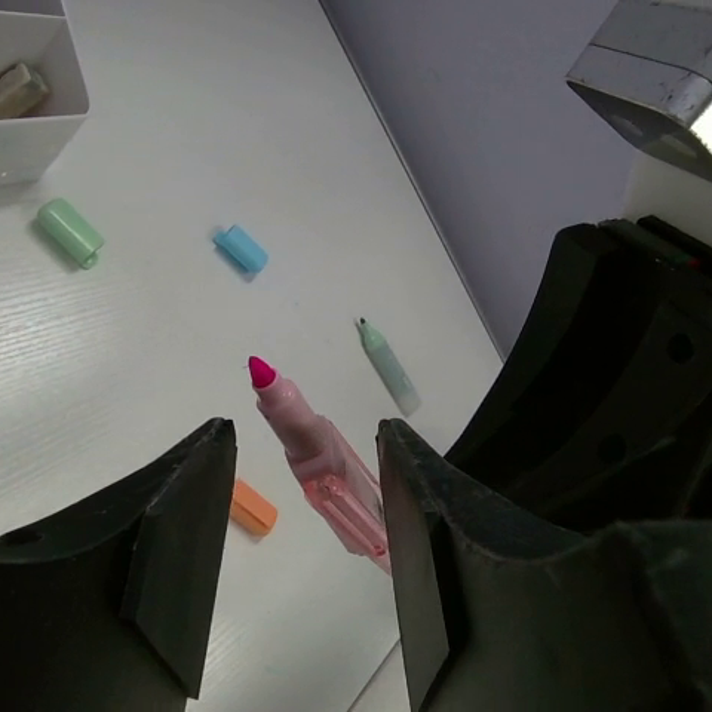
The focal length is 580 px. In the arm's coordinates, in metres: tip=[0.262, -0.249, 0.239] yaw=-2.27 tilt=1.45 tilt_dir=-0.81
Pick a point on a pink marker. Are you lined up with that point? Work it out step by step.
Pink marker: pixel (331, 473)
Where the gripper would land if it went straight down: (304, 427)
Gap right in the picture ≈ 0.011 m
Gap up in the picture ≈ -0.009 m
Picture right, in the arm's axes = (cos(yaw), sin(yaw)) = (cos(-2.27), sin(-2.27)) = (-0.644, -0.765)
Picture up, in the arm's axes = (-sin(yaw), cos(yaw)) = (0.765, -0.644)
Move = gap right × picture right + gap up × picture up = 0.011 × (-0.644, -0.765) + (-0.009) × (0.765, -0.644) = (-0.014, -0.003) m
New position = tip + move = (0.262, -0.249) + (-0.014, -0.003) = (0.248, -0.252) m
Length of the move = √((-0.014)² + (-0.003)²) = 0.014 m
Lined up (within 0.02 m)? 0.014 < 0.02, so yes
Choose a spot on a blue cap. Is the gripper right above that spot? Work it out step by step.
Blue cap: pixel (236, 241)
Where the gripper would land if it went straight down: (304, 427)
Gap right in the picture ≈ 0.095 m (as if seen from straight overhead; perspective puts the point's pixel left of the landing spot)
Gap up in the picture ≈ 0.255 m
Picture right, in the arm's axes = (cos(yaw), sin(yaw)) = (cos(-2.27), sin(-2.27)) = (-0.644, -0.765)
Picture up, in the arm's axes = (-sin(yaw), cos(yaw)) = (0.765, -0.644)
Move = gap right × picture right + gap up × picture up = 0.095 × (-0.644, -0.765) + 0.255 × (0.765, -0.644) = (0.134, -0.237) m
New position = tip + move = (0.262, -0.249) + (0.134, -0.237) = (0.396, -0.486) m
Length of the move = √(0.134² + (-0.237)²) = 0.272 m
Lined up (within 0.02 m)? 0.272 ≥ 0.02, so no
